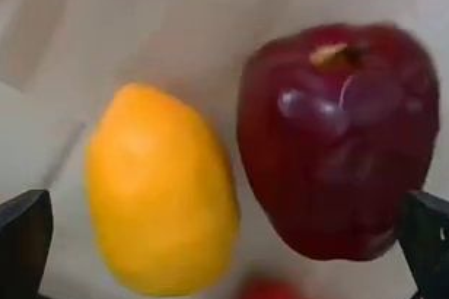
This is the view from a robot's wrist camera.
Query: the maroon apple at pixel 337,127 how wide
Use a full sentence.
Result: The maroon apple at pixel 337,127 is roughly 6.2 centimetres across.
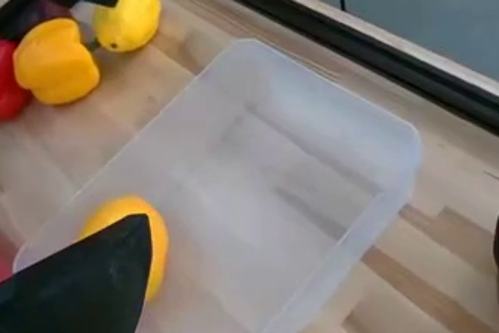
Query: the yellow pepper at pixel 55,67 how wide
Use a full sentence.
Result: The yellow pepper at pixel 55,67 is roughly 7.4 centimetres across.
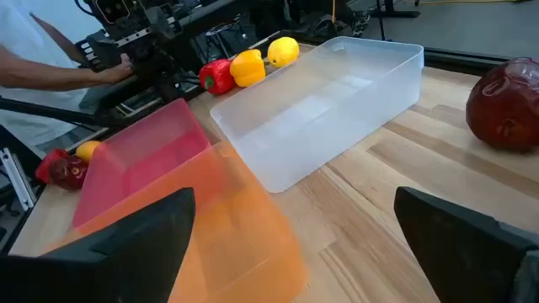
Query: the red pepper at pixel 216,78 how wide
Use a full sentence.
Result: The red pepper at pixel 216,78 is roughly 7.7 centimetres across.
